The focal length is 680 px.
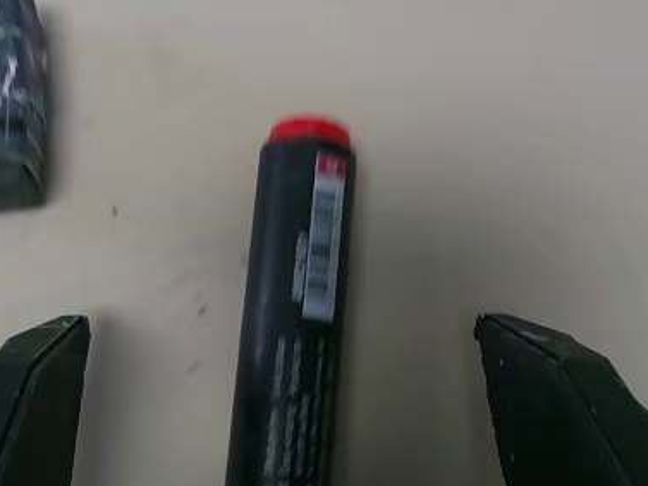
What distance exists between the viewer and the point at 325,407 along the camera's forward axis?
116 millimetres

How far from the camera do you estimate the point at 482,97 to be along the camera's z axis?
15.9cm

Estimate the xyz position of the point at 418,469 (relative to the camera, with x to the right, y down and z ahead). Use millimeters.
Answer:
(18, 44, 131)

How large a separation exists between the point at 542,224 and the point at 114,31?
0.102 meters

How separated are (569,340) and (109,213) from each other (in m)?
0.090

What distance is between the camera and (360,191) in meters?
0.147

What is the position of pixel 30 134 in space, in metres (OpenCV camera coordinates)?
(-0.056, -0.021, 0.125)

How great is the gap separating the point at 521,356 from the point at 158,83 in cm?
9.4

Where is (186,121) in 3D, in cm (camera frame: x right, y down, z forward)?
(-3.0, -2.6, 14.7)

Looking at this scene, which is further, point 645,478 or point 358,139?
point 358,139

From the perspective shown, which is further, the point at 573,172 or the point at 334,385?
the point at 573,172

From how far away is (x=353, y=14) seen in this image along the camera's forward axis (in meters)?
0.161

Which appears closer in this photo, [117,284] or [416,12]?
[117,284]

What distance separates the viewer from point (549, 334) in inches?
4.44

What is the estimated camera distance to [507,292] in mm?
145

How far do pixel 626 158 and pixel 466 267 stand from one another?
0.147 feet

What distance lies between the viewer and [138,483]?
12.2 centimetres

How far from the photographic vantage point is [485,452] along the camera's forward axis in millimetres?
134

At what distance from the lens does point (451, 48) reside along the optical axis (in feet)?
0.531

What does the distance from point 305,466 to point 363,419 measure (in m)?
0.024

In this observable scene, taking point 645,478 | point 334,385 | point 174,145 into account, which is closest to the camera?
point 645,478

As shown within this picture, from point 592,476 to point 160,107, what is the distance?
4.28 inches

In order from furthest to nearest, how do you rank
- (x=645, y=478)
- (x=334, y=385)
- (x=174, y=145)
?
1. (x=174, y=145)
2. (x=334, y=385)
3. (x=645, y=478)
